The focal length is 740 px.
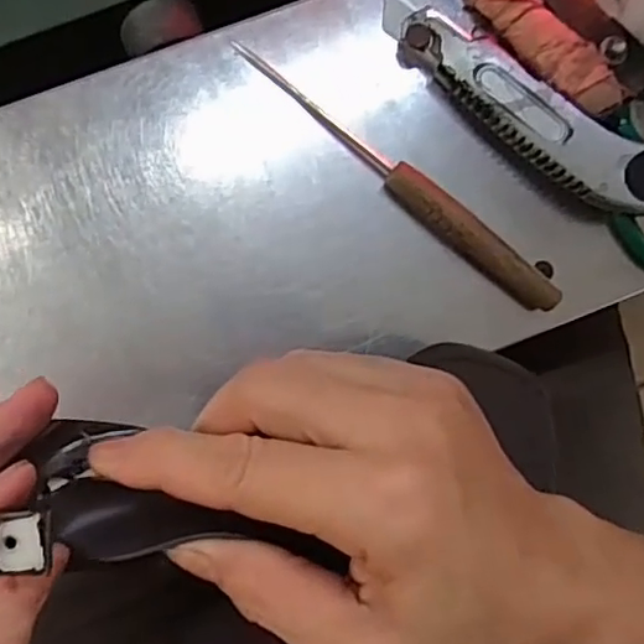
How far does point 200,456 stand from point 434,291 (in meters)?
0.189

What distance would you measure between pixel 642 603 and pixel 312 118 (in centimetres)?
24.7

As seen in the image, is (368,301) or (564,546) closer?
(564,546)

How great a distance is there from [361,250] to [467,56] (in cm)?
10.5

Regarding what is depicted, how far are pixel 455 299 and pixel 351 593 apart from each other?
0.188m

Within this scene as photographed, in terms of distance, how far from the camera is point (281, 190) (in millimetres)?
358

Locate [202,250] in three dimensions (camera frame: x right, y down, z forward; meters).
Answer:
(-0.058, -0.034, 0.355)

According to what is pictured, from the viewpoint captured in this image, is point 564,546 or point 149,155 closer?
point 564,546

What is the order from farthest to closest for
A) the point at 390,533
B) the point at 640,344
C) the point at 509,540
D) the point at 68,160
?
the point at 640,344
the point at 68,160
the point at 509,540
the point at 390,533

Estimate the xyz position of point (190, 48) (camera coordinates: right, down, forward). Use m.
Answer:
(-0.065, -0.134, 0.357)

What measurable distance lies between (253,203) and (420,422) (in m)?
0.188

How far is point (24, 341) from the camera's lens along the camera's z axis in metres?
0.343

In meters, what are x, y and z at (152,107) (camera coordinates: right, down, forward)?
(-0.082, -0.104, 0.351)

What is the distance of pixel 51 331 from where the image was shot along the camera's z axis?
34.5 cm

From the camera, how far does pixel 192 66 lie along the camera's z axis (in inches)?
14.01

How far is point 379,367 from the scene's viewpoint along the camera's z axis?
0.714 ft

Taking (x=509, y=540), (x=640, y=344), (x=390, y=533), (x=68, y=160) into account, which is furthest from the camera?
(x=640, y=344)

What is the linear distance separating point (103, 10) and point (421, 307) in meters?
0.224

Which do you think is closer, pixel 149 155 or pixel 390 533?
pixel 390 533

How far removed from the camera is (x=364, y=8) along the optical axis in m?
0.365

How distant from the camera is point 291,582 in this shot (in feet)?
0.668

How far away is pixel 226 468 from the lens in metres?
0.196

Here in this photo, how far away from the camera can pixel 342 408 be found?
0.669ft
